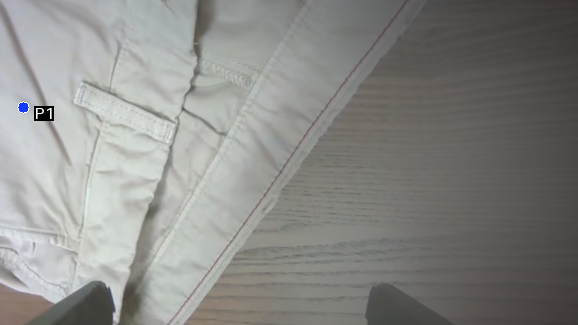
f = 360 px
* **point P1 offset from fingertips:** Left: 14 cm, up: 2 cm, forward: 15 cm.
